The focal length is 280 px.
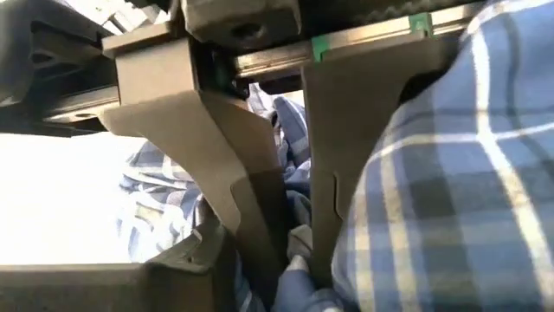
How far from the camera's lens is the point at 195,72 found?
6.1 cm

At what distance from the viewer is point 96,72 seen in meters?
0.071

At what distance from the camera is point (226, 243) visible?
6.8cm

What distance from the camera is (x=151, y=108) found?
6.3 centimetres

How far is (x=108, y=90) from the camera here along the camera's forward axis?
7.1 centimetres

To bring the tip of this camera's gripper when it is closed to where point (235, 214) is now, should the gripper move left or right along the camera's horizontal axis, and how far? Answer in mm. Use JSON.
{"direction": "left", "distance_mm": 22}

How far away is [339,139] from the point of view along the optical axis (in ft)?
0.208

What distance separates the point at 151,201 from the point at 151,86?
68mm

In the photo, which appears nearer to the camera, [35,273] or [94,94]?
[35,273]

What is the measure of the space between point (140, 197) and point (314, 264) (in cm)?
8.0

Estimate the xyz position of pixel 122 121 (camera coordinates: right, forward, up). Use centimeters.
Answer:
(-3.7, 6.5, 0.9)

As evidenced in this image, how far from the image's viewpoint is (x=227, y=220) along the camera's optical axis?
0.075 metres

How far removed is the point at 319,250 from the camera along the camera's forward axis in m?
0.075

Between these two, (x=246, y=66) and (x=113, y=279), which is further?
(x=246, y=66)

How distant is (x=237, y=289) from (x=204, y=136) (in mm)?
42

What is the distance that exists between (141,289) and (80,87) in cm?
6.4

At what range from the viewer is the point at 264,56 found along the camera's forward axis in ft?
0.212

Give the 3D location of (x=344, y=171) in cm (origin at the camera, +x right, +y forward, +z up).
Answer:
(1.5, 6.6, -0.3)

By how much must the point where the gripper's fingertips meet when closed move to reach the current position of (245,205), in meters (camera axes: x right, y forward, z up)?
(-0.019, -0.039, 0.007)

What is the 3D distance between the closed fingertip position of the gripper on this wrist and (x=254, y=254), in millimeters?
38

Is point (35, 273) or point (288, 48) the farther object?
point (288, 48)

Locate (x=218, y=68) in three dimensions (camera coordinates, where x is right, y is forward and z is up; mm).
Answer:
(-15, 67, 22)

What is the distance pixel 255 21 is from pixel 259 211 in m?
0.043

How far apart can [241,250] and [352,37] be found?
6.0 cm
